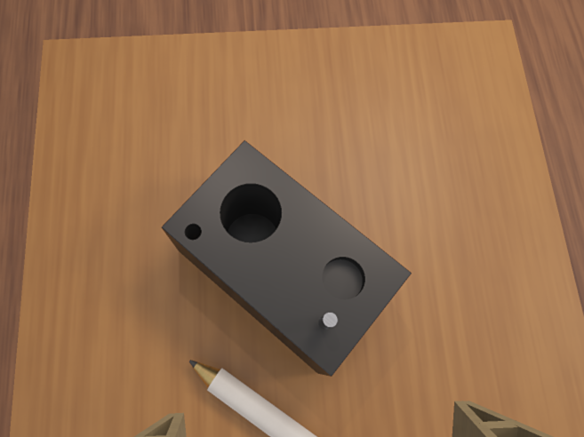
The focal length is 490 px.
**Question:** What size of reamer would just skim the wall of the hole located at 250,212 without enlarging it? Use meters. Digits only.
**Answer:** 0.04

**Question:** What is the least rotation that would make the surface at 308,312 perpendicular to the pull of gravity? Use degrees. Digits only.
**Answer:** 0

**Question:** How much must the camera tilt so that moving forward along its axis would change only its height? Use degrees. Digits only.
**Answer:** 17

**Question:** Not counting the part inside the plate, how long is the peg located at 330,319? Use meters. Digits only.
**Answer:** 0.02

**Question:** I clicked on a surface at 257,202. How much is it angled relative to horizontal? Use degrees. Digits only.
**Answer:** 90

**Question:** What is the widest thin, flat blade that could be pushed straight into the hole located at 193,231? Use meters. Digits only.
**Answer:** 0.01

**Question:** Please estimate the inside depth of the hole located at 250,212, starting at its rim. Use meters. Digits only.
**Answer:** 0.06

